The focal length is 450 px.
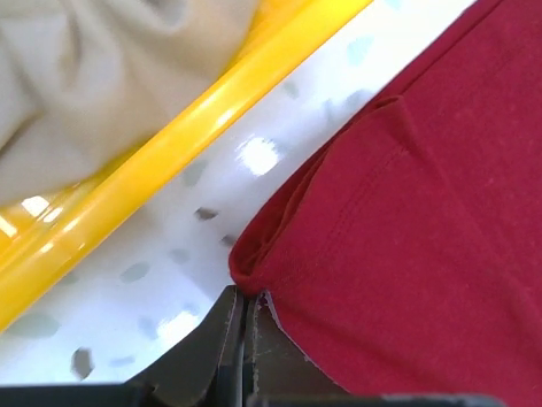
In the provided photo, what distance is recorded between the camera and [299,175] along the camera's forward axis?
0.644 feet

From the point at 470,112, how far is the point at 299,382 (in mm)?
177

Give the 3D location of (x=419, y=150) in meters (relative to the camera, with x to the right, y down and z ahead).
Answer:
(0.067, -0.024, 0.203)

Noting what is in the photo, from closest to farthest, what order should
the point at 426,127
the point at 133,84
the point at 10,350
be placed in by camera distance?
the point at 133,84, the point at 10,350, the point at 426,127

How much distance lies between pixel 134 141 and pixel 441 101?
0.449 feet

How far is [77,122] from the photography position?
0.151 meters

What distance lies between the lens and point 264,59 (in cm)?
12.8

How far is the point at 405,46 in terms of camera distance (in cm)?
20.2

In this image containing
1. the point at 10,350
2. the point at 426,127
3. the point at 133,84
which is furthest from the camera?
the point at 426,127

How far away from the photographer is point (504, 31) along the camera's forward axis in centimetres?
21.0

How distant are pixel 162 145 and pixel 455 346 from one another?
175 mm

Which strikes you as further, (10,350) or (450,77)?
(450,77)

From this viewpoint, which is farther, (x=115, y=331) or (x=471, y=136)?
(x=471, y=136)

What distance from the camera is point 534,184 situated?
0.220 meters

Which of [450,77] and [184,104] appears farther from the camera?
[450,77]

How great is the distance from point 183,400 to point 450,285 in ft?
0.591

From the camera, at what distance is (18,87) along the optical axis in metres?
0.155

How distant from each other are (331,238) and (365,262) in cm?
2.1

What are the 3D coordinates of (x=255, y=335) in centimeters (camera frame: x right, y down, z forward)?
(-0.4, 3.0, 10.0)

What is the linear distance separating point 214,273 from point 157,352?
4.3cm

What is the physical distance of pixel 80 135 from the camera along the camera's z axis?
15.4cm

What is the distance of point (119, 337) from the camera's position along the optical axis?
190mm

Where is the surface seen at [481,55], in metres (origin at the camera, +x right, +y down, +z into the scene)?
(0.097, -0.068, 0.209)
